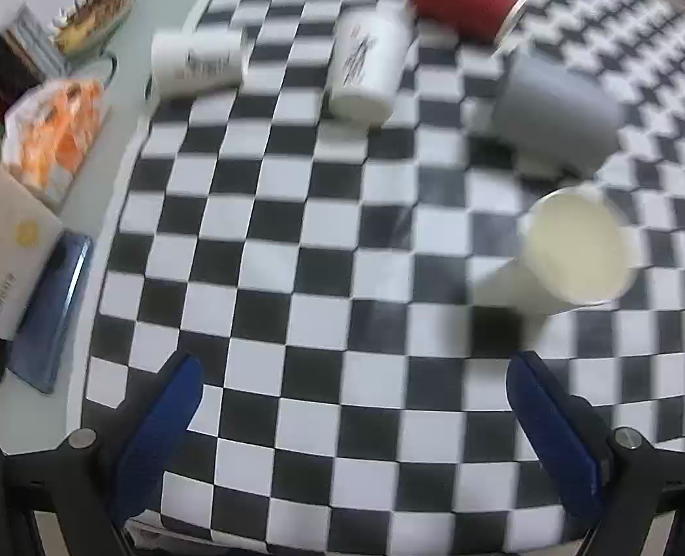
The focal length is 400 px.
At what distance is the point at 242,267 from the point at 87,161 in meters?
0.23

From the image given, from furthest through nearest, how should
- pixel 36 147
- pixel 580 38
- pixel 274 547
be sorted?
pixel 580 38 → pixel 36 147 → pixel 274 547

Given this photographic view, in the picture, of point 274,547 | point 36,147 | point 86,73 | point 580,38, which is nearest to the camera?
point 274,547

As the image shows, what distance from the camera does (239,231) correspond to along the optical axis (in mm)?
311

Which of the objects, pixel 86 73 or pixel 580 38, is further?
pixel 86 73

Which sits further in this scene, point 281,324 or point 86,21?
point 86,21

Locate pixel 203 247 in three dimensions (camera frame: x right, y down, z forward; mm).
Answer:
(-112, -23, 310)

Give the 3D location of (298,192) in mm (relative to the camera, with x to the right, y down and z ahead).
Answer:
(-36, -68, 316)

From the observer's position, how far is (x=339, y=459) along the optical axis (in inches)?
10.21

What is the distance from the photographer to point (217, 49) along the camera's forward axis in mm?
308

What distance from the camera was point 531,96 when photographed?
247 millimetres

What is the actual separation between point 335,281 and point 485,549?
0.23m

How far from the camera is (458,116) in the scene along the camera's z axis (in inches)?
12.79

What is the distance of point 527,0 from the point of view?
37.0 cm

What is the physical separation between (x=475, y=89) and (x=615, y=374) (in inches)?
11.03

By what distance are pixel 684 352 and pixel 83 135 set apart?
1.989ft

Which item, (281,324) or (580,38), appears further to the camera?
(580,38)

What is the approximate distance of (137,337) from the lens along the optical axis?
0.29m

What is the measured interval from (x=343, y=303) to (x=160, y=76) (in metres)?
0.27

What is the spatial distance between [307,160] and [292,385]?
0.586 feet

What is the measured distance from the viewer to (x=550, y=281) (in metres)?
0.20

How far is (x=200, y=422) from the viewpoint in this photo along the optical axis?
10.73 inches

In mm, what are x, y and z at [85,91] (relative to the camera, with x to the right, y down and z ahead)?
(-265, -182, 316)
